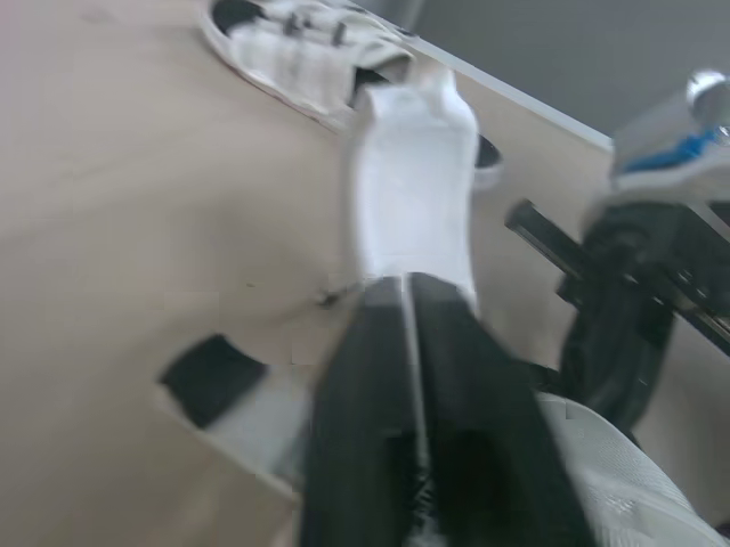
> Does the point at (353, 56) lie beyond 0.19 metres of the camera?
yep
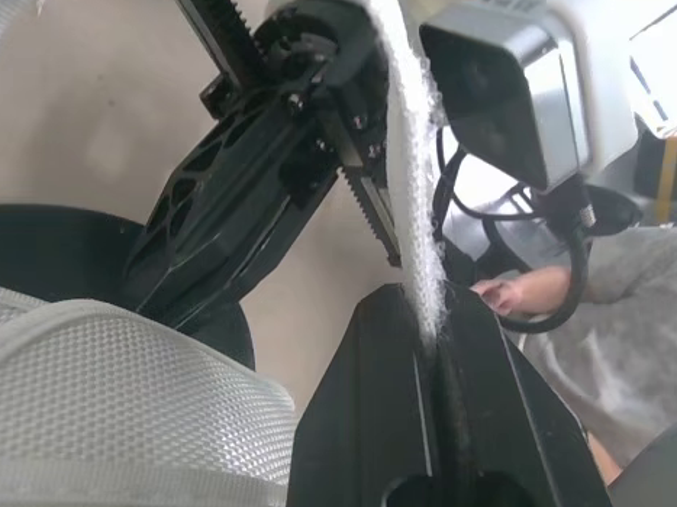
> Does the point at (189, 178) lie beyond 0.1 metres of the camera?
yep
